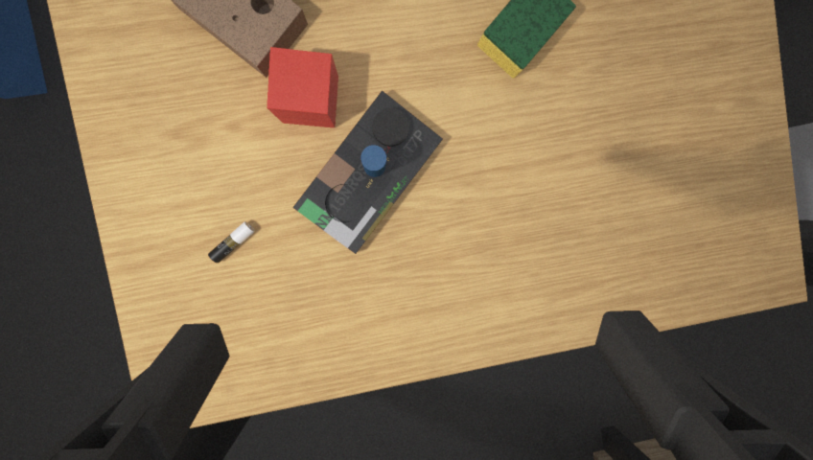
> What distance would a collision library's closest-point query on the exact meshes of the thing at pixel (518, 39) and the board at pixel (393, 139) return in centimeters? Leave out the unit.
10.5
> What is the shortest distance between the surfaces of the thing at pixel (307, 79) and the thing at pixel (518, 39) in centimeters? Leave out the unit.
15.4
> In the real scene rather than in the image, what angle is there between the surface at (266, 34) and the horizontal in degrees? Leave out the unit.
0
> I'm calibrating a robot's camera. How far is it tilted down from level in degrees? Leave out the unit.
85
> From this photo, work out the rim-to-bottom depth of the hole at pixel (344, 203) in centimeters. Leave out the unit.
0.5
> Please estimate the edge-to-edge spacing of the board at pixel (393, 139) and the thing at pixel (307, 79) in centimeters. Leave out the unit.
1.8
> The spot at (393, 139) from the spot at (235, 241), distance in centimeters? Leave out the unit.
19.2
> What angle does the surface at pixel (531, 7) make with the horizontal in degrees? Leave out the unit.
0
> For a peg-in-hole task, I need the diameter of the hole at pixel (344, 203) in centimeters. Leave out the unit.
4.0
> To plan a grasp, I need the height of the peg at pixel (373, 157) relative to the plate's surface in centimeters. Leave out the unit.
5.4
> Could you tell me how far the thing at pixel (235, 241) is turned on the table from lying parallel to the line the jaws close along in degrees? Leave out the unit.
40
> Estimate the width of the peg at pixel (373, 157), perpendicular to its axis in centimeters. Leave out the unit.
2.2
